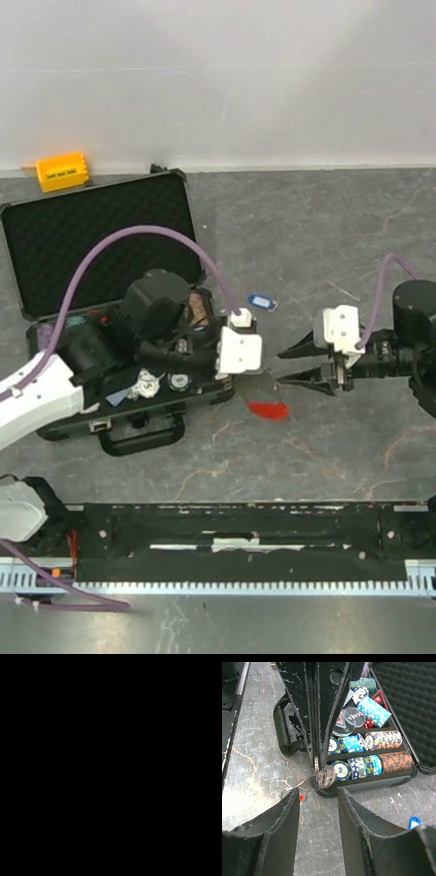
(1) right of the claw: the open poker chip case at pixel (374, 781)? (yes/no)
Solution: Yes
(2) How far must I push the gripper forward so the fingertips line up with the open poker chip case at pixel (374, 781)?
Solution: 4.8 inches forward.
